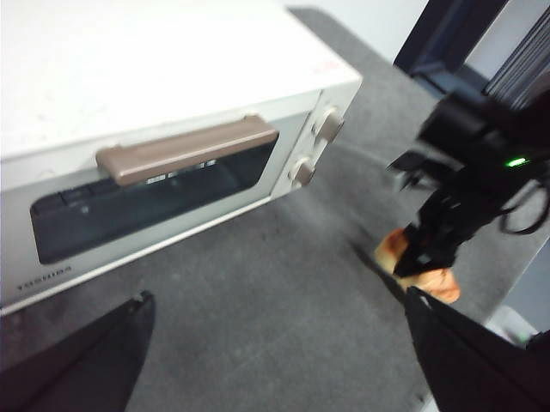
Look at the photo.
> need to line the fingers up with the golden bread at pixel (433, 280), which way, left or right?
Right.
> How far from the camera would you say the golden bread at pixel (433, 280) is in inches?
17.9in.
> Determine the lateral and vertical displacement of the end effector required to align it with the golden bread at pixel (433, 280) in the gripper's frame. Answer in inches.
6.9in right and 6.6in down.
